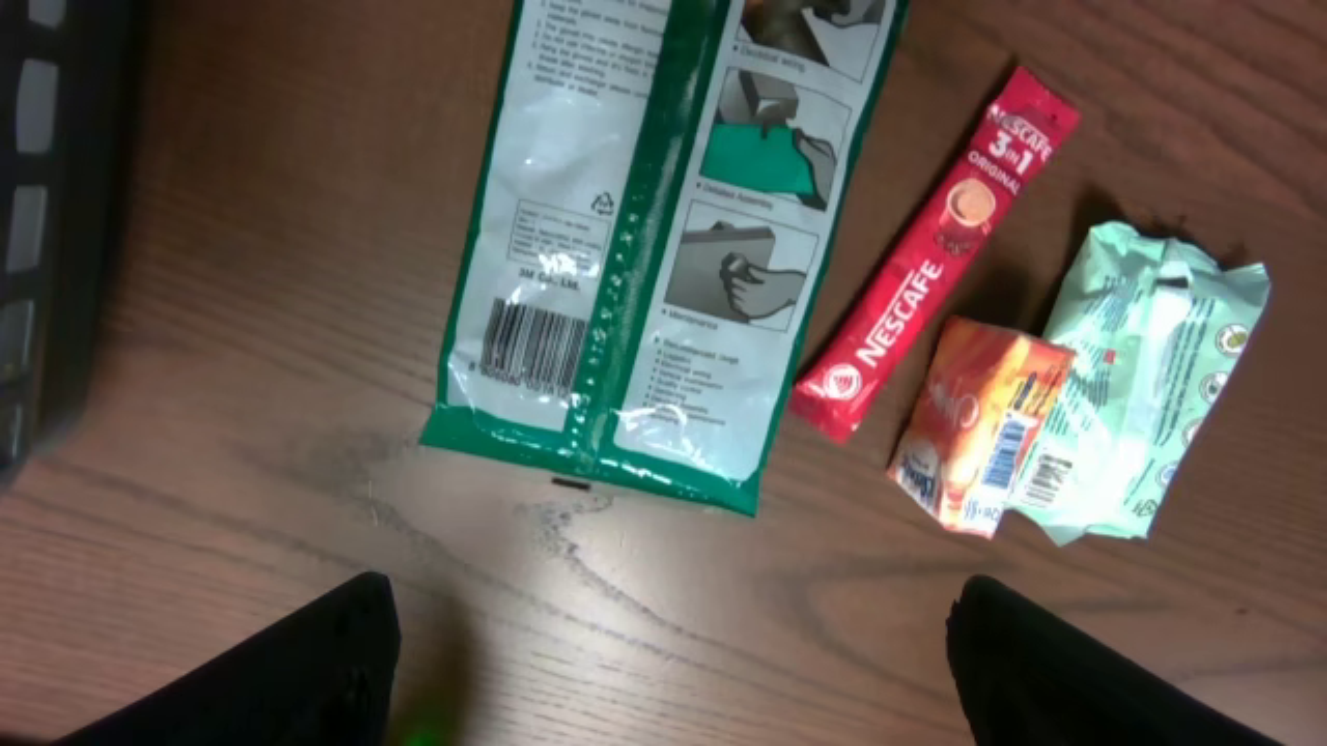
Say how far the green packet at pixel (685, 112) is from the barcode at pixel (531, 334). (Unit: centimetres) ~9.8 cm.
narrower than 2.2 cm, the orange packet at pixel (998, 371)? Nope.
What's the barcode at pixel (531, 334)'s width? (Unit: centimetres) ~3.5 cm.
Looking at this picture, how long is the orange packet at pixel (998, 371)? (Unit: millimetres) ~72 mm.
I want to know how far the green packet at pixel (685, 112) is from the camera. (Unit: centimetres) ~23.9 cm.
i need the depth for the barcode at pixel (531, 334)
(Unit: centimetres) ~25.5 cm.
